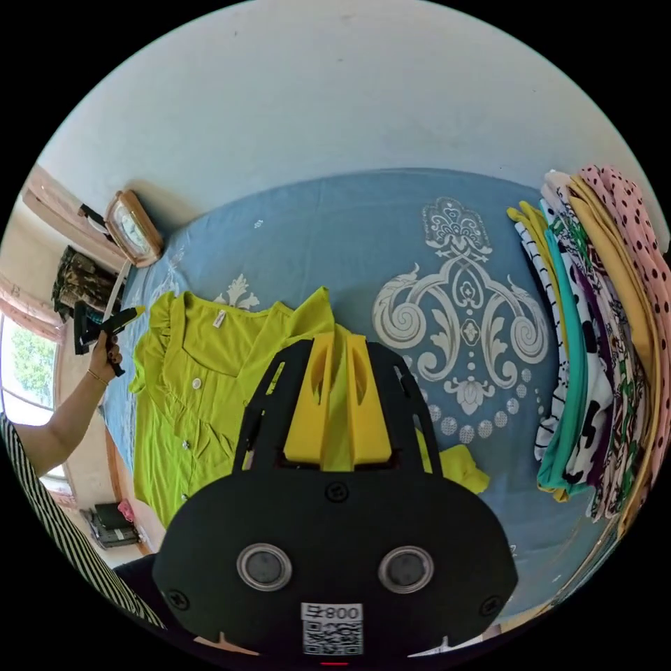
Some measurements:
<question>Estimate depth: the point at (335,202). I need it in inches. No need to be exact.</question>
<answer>16in</answer>
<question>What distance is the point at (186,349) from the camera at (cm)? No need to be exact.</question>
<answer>44cm</answer>
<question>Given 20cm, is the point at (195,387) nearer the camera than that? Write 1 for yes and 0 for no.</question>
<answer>0</answer>
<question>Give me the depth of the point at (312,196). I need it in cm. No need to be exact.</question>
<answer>44cm</answer>
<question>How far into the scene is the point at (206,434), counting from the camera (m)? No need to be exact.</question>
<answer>0.35m</answer>
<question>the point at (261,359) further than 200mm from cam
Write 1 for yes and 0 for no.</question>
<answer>1</answer>
